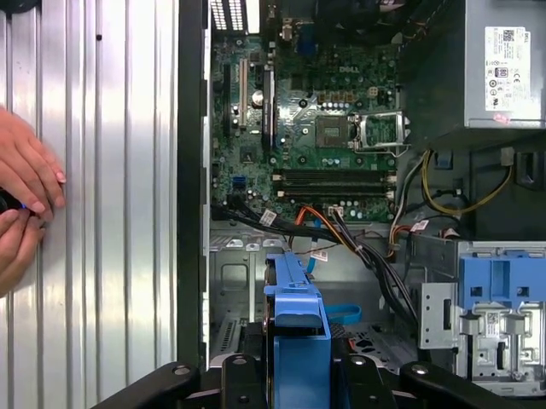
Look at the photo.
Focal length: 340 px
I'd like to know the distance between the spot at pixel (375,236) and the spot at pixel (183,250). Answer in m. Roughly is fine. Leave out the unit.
0.28
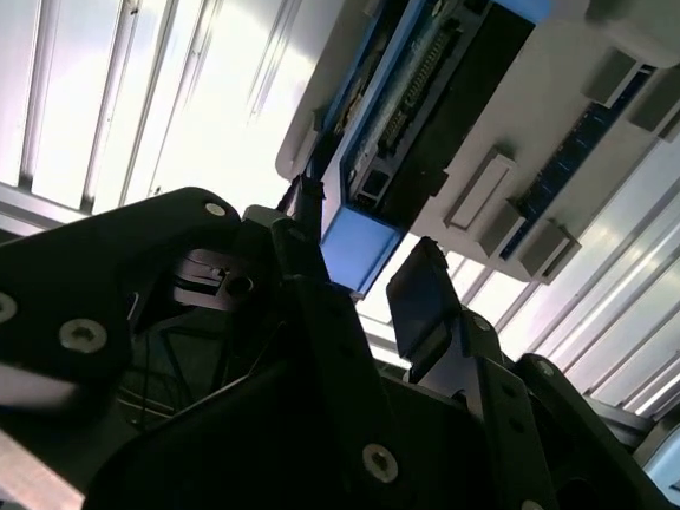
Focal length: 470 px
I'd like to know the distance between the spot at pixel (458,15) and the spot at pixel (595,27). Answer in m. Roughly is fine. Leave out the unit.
0.05
